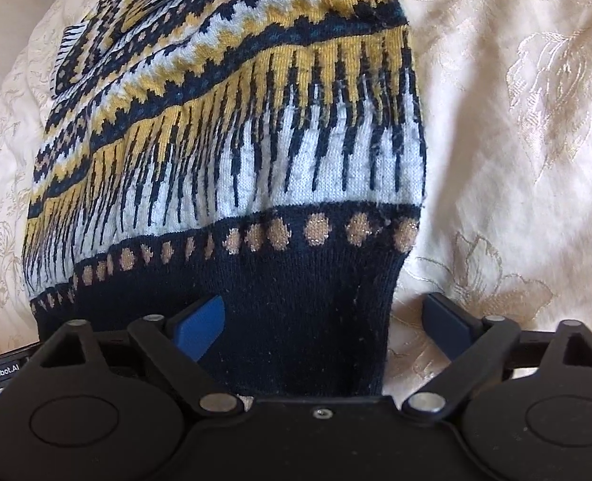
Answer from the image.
Point 543,154 is farther from the camera than point 211,414 by 1.9 in.
The estimated depth of the cream bedspread seen at 558,96 from the camera is 4.0 in.
The distance between the camera and point 453,334 comes out to 3.8 in.
Point 472,309 lies at roughly 4.7 in from the camera.
In this image, point 212,100 is behind point 421,191 by roughly 2.3 in.
The straight-line distance between point 421,191 and the cream bedspread seen at 558,96 is 2.8 in.
